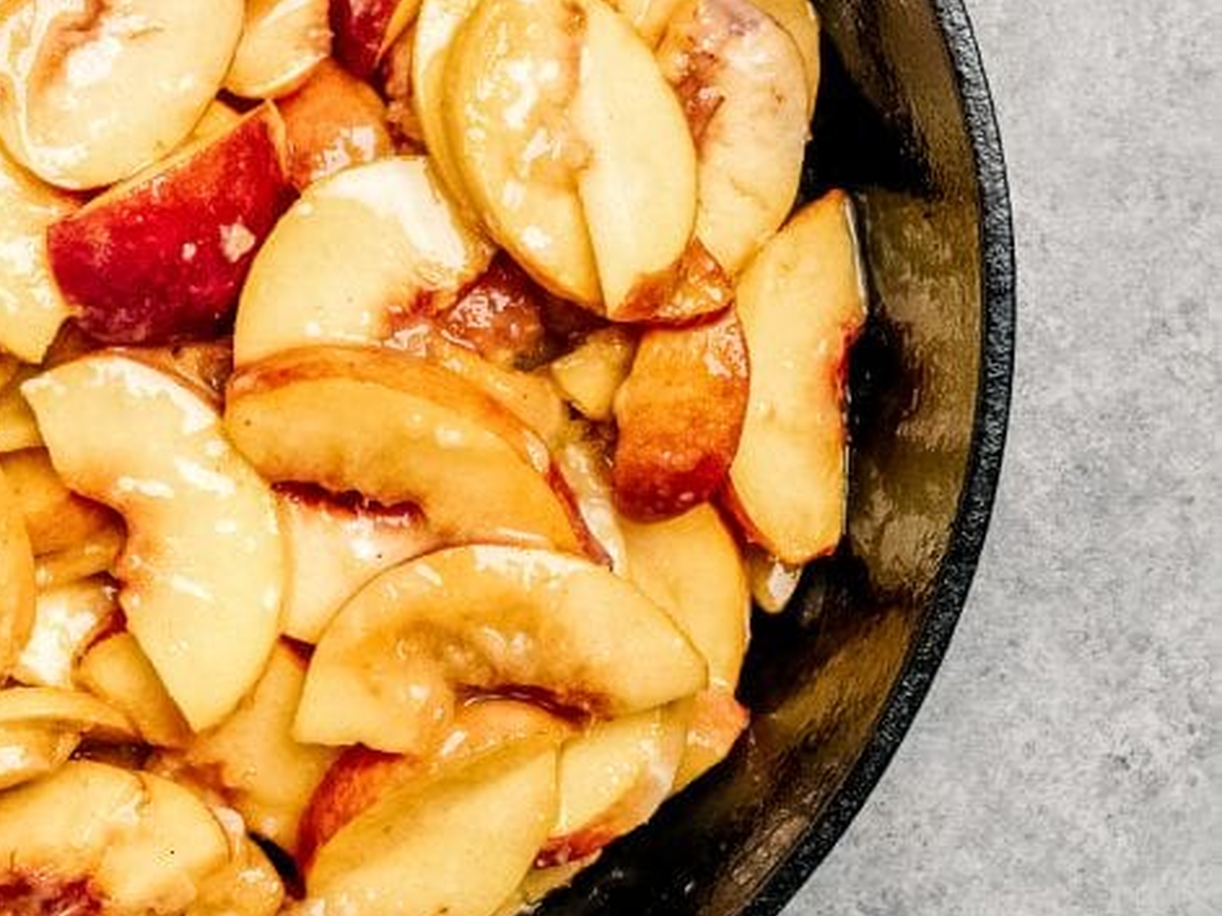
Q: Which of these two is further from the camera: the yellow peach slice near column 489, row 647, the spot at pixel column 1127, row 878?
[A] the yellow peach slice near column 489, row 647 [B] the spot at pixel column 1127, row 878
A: B
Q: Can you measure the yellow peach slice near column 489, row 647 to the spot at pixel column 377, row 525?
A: 2.8 centimetres
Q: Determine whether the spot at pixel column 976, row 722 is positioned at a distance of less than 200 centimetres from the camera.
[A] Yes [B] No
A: A
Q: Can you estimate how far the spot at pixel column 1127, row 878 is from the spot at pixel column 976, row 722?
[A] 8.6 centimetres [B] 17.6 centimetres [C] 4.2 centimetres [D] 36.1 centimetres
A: C
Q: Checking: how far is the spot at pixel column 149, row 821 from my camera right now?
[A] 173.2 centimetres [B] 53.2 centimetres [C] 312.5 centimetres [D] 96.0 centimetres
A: B
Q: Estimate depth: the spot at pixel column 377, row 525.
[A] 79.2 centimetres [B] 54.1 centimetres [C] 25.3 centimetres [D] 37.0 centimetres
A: B
